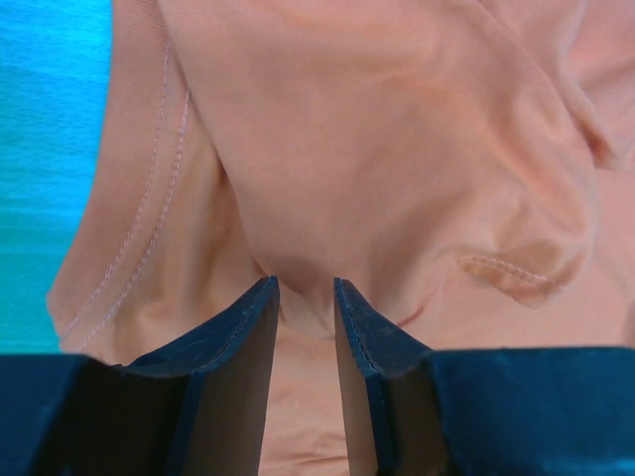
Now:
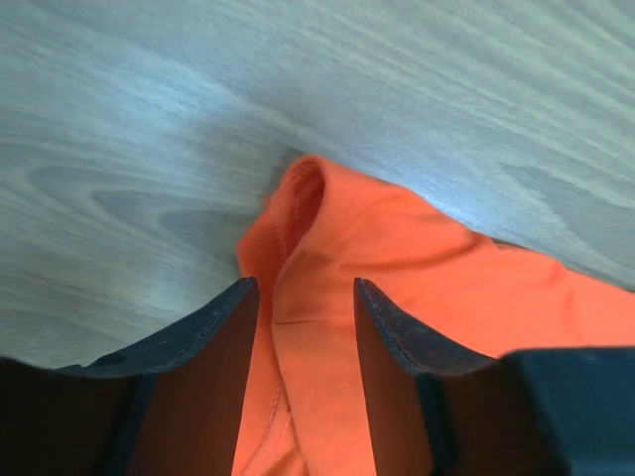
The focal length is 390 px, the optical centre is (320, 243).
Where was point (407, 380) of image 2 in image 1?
on the gripper
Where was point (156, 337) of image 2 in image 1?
on the gripper
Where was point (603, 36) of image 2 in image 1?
out of view
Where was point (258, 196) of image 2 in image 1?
out of view
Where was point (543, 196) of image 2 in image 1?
out of view
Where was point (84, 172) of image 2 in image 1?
out of view
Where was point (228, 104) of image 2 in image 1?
out of view
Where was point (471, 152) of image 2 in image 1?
out of view
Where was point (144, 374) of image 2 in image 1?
on the gripper
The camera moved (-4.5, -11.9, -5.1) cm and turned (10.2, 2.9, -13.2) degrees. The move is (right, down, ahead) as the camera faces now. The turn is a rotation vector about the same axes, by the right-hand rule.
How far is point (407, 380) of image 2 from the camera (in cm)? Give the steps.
In image 1: it moves with the camera, so can't triangulate
Depth ≈ 6.3 cm
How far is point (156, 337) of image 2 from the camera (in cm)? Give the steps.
In image 1: it moves with the camera, so can't triangulate
Depth ≈ 8.9 cm
